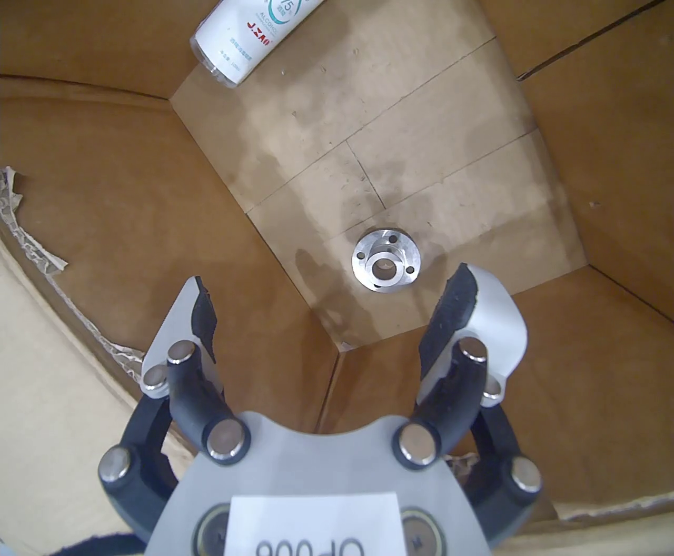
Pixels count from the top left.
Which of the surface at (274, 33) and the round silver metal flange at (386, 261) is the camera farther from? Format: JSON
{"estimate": "round silver metal flange at (386, 261)"}

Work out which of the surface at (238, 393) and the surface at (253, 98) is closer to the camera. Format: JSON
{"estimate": "surface at (238, 393)"}

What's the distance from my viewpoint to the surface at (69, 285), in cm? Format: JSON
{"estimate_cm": 10.8}

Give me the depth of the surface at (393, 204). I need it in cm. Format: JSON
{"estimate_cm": 20.0}

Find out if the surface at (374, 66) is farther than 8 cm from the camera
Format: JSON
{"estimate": true}

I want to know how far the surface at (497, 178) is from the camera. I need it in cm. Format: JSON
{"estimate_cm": 17.0}

